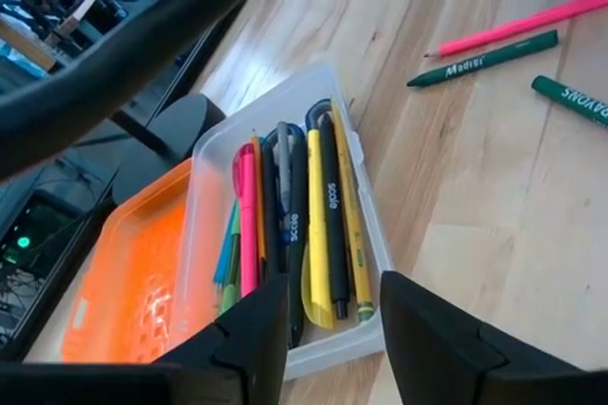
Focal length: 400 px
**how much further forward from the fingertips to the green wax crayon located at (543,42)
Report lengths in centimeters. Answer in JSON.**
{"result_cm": 14.6}

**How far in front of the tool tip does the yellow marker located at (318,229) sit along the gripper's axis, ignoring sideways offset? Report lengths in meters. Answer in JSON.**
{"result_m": 0.118}

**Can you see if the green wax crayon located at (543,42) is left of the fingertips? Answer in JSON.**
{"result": false}

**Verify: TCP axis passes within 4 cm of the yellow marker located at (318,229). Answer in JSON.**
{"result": true}

